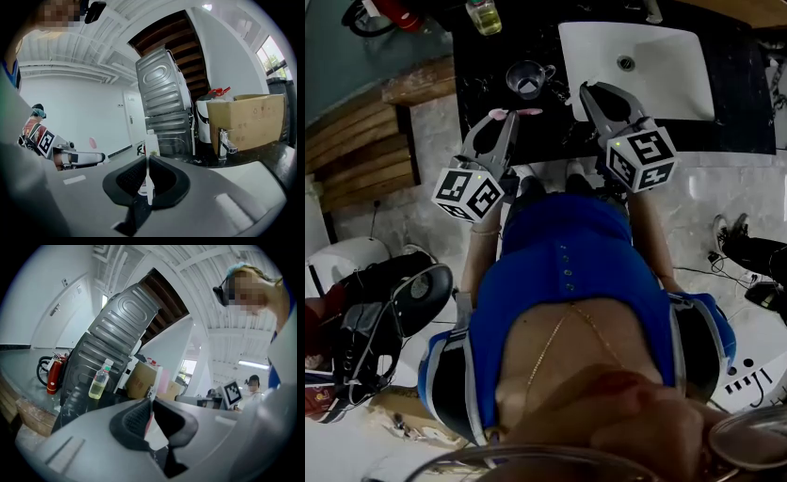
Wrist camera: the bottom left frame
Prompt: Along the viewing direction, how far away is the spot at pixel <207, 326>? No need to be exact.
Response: Approximately 148 centimeters.

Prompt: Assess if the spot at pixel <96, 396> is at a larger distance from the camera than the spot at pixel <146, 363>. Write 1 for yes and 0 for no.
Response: 0

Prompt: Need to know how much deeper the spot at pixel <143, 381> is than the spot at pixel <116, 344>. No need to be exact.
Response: Just about 13 centimeters.

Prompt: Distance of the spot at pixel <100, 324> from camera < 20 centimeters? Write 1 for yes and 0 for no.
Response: 0

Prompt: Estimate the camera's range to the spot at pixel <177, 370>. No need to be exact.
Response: Roughly 120 centimeters.

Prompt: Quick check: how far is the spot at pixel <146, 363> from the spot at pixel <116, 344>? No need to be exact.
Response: It comes to 45 centimeters.

